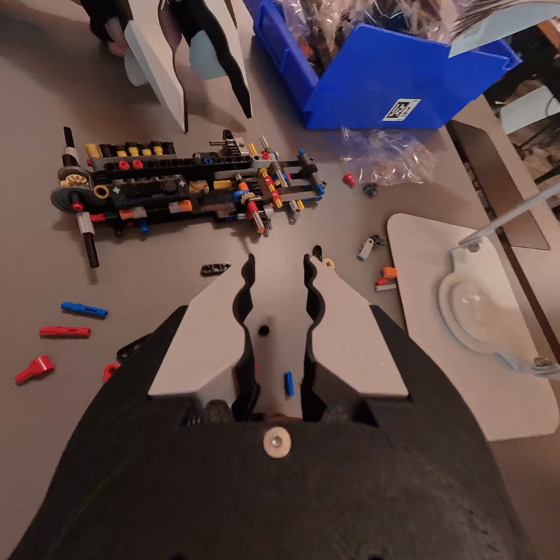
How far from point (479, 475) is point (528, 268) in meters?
0.40

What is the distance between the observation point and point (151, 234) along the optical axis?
0.594 feet

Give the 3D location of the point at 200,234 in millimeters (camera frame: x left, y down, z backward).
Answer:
(66, -38, -194)

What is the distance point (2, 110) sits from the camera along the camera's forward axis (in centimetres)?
18.1

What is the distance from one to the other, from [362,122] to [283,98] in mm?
106

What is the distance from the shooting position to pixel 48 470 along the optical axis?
119 mm

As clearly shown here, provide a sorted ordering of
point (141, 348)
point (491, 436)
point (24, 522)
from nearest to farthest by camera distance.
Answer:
point (141, 348) < point (24, 522) < point (491, 436)

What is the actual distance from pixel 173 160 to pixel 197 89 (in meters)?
0.14

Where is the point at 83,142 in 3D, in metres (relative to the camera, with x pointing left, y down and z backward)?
(0.161, -0.113, -0.192)

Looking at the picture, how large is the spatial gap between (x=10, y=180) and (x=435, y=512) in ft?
0.89

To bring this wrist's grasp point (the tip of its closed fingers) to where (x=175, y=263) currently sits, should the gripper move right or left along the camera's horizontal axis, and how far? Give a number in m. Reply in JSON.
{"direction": "left", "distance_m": 0.080}

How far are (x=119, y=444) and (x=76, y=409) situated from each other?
11.7 cm

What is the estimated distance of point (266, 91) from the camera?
28.9 cm

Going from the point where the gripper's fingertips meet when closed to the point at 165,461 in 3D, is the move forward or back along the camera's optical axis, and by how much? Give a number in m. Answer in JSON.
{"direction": "back", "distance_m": 0.106}

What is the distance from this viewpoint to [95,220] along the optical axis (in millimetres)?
158

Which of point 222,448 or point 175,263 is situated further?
point 175,263

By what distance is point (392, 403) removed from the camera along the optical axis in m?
0.06

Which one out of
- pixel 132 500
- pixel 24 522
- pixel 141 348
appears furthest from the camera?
pixel 24 522

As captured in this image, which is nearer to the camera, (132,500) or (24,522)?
(132,500)

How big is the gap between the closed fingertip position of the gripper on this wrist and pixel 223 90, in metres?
0.24

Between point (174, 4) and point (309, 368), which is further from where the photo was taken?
point (174, 4)

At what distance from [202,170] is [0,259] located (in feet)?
0.46

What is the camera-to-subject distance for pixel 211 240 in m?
0.20

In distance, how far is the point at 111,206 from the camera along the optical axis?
167 millimetres

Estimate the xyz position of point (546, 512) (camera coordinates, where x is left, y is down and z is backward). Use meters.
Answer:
(-0.220, 0.191, -0.194)

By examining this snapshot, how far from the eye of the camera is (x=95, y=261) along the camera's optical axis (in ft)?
0.49

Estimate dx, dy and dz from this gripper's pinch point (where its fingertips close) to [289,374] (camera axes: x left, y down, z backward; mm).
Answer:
(-6, 83, -16)
